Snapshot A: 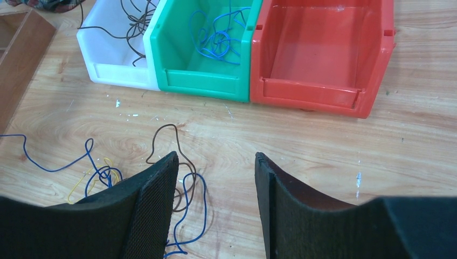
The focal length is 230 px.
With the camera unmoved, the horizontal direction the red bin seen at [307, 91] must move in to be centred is left.
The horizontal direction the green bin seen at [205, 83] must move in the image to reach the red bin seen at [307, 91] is right.
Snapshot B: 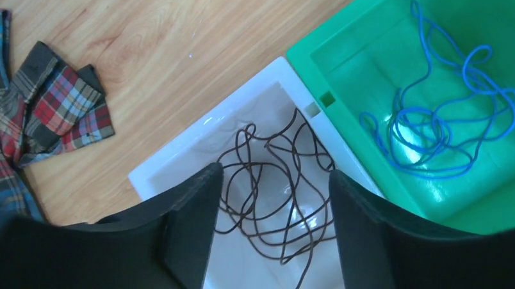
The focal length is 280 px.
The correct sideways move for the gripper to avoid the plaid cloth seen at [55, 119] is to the right.
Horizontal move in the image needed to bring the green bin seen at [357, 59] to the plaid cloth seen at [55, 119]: left.
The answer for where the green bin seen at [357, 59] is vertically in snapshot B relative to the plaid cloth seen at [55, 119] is up.
